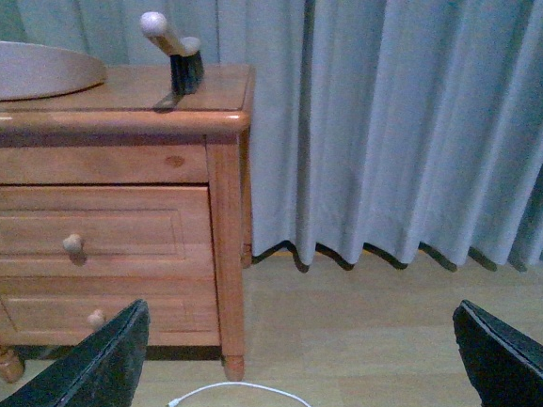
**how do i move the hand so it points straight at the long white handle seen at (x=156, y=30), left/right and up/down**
Left: 13.8 centimetres and up: 5.4 centimetres

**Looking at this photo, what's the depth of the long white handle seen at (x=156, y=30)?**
42.9 centimetres

